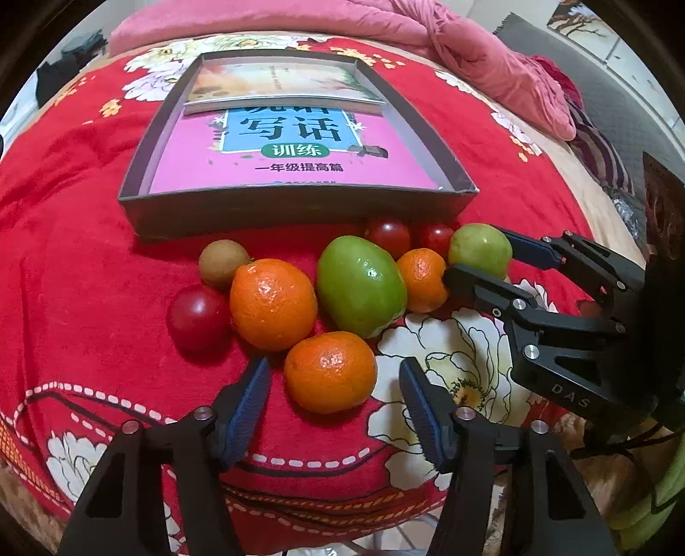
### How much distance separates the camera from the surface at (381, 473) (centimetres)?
11.5 cm.

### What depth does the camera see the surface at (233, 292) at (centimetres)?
10.9 cm.

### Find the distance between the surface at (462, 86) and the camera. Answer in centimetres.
35.5 cm.

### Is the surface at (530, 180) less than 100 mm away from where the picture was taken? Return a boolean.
False

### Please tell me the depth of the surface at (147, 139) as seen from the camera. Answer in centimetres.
11.9 cm.

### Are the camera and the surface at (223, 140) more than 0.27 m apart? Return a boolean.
False

